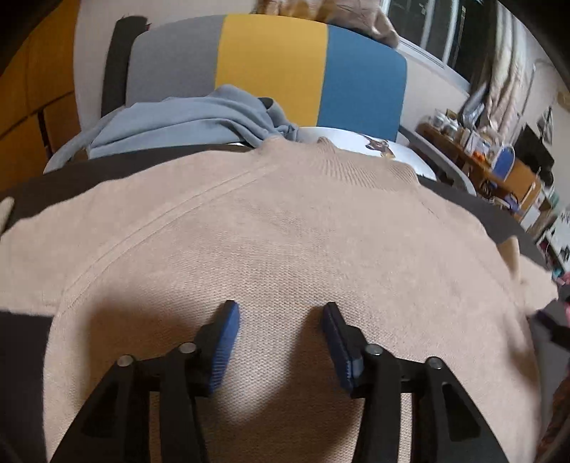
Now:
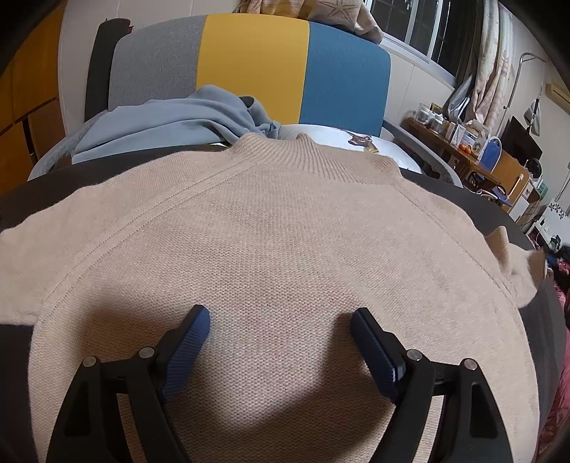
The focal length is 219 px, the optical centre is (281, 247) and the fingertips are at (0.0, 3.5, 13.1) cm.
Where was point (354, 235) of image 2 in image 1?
[375, 240]
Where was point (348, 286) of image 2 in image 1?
[370, 287]
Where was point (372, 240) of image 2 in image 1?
[392, 246]
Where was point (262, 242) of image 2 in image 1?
[290, 243]
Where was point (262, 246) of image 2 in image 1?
[290, 247]
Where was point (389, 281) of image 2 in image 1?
[408, 285]
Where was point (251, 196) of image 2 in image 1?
[278, 198]
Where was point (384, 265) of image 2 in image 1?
[403, 270]
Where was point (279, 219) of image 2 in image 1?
[306, 222]
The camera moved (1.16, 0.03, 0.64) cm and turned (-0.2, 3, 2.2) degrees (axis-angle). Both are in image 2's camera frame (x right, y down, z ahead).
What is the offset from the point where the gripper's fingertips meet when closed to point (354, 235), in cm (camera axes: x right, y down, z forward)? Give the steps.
Same point in image 1: (375, 240)
Lens distortion: small
Corrected for the turn = (375, 240) rotated by (0.2, -3, -2.2) degrees = (361, 236)
Disparity in x = 361 − 354 = 7 px, too small to triangulate
Depth by eye ≈ 17.1 cm
Right of the camera ≈ 5.9 cm
Down from the camera ≈ -0.9 cm
From the fingertips = (right, down, depth) − fingertips = (5.9, -0.9, 17.1) − (0.0, 3.5, 13.1) = (5.9, -4.4, 4.0) cm
Would closing now pinch that exact spot? no
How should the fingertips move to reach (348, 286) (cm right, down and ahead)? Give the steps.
Same point in image 1: (370, 287)
Lens distortion: too large to triangulate
Depth by eye ≈ 13.7 cm
Right of the camera ≈ 4.4 cm
Down from the camera ≈ 2.5 cm
From the fingertips = (right, down, depth) − fingertips = (4.4, 2.5, 13.7) − (0.0, 3.5, 13.1) = (4.4, -1.0, 0.6) cm
Would closing now pinch that exact spot? maybe
